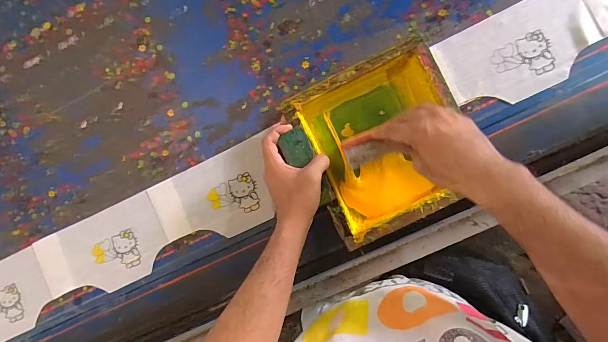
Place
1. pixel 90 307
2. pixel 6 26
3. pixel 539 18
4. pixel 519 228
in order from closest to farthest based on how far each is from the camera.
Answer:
pixel 519 228, pixel 539 18, pixel 90 307, pixel 6 26

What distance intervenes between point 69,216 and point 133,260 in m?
0.146

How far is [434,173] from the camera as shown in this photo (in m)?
0.364

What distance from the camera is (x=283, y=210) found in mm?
446

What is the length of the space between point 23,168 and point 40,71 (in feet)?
0.610

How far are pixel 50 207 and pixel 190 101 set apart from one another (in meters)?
0.332

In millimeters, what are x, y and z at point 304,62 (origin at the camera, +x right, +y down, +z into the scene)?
(0, -182, 541)

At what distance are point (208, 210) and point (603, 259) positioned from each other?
0.496m

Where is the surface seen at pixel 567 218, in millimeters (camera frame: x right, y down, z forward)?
(242, 43, 299)

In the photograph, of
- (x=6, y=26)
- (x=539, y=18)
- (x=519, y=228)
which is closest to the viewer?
(x=519, y=228)

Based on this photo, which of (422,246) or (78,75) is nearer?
(422,246)

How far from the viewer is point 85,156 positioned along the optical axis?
1.939ft

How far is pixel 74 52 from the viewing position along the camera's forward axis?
61.0 cm

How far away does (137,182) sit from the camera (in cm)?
58.0

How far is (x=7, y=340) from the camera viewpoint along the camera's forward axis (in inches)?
23.99

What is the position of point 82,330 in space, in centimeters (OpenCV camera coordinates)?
(-39.5, 28.4, 58.0)

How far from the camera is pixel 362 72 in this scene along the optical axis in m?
0.490

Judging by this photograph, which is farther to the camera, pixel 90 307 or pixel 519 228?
pixel 90 307

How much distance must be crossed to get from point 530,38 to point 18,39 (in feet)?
2.998

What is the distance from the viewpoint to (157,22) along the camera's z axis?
1.915 feet

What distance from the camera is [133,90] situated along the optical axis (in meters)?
0.583

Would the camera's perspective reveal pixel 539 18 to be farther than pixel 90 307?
No

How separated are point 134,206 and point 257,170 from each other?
0.759 feet
